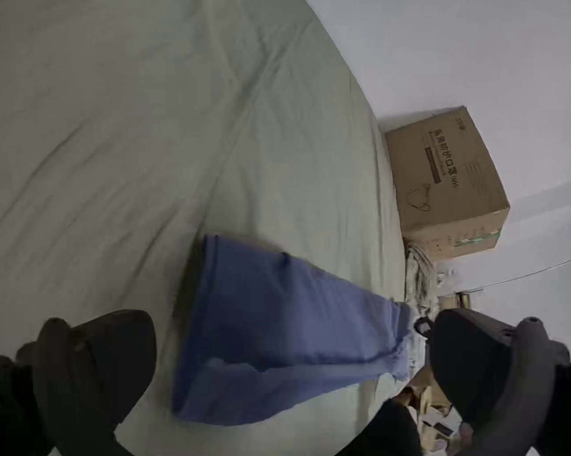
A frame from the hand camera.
Input: Please report the distance between the lens and the spot at x=230, y=70.
Output: around 244 millimetres
Input: Depth to the spot at x=123, y=67, please.
Output: around 138 millimetres
Input: Distance of the spot at x=498, y=205 from the lens?
Output: around 774 millimetres
Input: Of the two, the spot at x=441, y=105 and the spot at x=511, y=158, which is closest to the camera?
Output: the spot at x=441, y=105
Input: Camera distance of the spot at x=383, y=120?
Output: around 1175 millimetres
Input: Checking: how far is the spot at x=123, y=67 from the spot at x=230, y=70?
Output: around 137 millimetres
Input: Estimate how far from the lens the spot at x=396, y=104 is.
Output: around 1064 millimetres
Input: What distance is there between the spot at x=498, y=205 and the spot at x=441, y=105?
Output: around 595 millimetres
